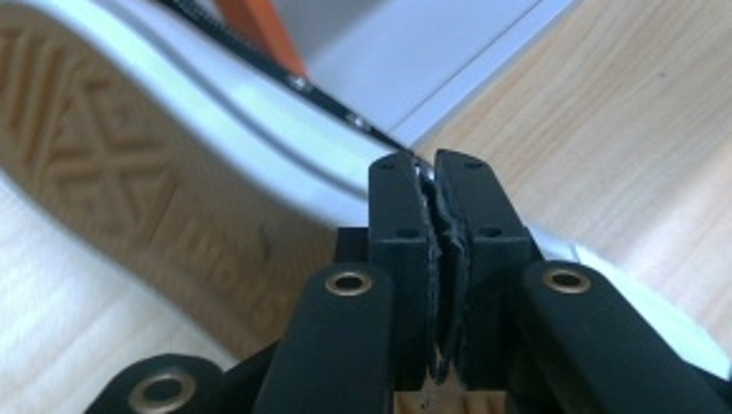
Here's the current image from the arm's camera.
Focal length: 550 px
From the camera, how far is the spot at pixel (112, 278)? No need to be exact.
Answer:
The spot at pixel (112, 278) is at a depth of 8 inches.
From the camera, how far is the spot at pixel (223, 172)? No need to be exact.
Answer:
The spot at pixel (223, 172) is at a depth of 5 inches.
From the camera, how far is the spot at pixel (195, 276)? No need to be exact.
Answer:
The spot at pixel (195, 276) is at a depth of 6 inches.
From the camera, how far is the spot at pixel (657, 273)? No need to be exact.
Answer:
The spot at pixel (657, 273) is at a depth of 8 inches.
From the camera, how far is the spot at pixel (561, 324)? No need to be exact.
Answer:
The spot at pixel (561, 324) is at a depth of 3 inches.
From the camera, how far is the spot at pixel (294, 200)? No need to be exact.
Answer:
The spot at pixel (294, 200) is at a depth of 5 inches.
